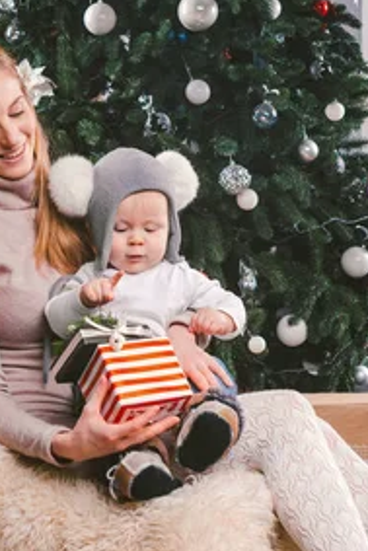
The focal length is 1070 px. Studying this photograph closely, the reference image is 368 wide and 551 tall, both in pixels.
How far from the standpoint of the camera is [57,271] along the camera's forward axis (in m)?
1.89

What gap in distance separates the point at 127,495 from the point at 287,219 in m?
1.28

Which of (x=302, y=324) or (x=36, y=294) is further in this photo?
(x=302, y=324)

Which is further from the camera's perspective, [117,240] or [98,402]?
[117,240]

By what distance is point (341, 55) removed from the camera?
2883mm

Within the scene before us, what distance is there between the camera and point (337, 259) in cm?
284

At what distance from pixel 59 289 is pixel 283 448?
19.0 inches

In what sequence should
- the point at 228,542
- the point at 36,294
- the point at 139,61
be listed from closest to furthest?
the point at 228,542
the point at 36,294
the point at 139,61

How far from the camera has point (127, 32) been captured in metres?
2.63

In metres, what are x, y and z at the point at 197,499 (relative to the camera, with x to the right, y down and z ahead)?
(0.02, 0.32, 1.55)

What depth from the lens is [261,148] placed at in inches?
106

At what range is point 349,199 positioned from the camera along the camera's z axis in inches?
112

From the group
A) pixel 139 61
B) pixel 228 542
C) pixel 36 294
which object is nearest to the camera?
pixel 228 542

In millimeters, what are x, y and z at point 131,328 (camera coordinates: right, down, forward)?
(-83, 83, 1691)

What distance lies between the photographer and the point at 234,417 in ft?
5.33

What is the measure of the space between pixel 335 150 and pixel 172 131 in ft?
1.53

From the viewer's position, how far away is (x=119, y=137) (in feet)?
8.59

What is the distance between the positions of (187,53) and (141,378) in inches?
50.0

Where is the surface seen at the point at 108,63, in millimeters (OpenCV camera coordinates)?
(-184, -514, 2563)

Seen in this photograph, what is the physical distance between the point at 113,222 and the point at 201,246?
2.53 ft

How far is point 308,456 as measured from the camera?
159 cm

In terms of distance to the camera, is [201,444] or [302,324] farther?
[302,324]

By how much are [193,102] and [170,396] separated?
3.93 feet
